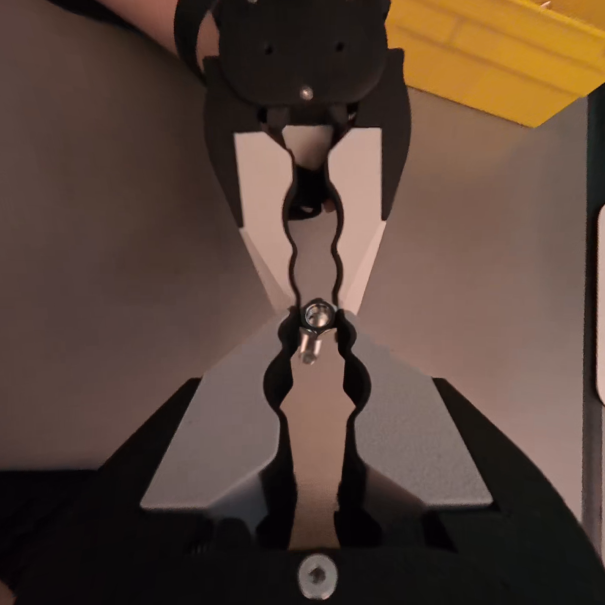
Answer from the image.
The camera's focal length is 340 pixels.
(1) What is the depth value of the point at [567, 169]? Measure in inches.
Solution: 14.2
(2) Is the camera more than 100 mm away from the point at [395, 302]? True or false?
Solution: true
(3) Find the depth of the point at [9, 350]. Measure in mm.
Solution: 259
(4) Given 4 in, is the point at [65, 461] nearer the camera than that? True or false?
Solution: false
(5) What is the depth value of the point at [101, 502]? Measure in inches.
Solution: 2.5
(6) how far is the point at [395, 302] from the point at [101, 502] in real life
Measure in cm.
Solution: 27.6
